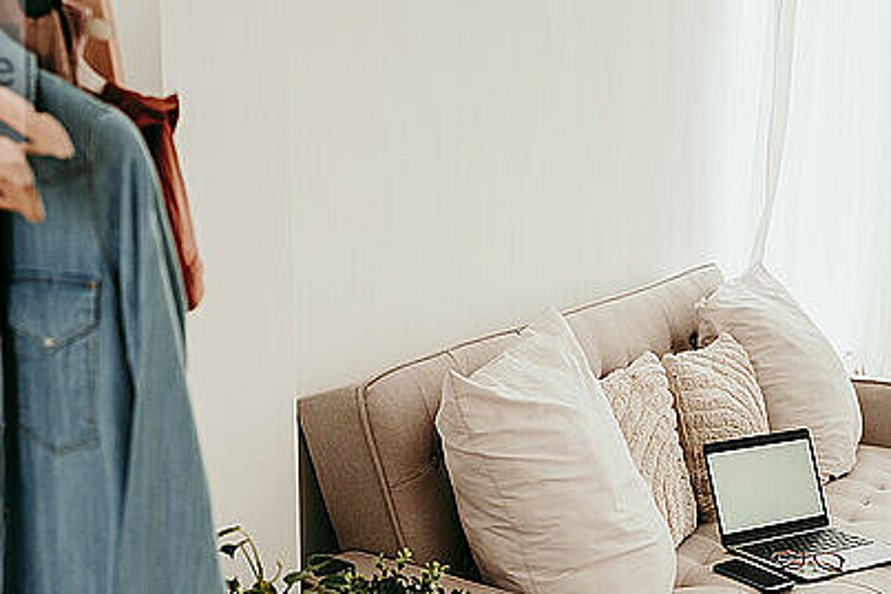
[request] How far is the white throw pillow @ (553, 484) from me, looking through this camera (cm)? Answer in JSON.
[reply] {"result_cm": 304}
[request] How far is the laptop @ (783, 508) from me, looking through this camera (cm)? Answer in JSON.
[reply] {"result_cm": 377}
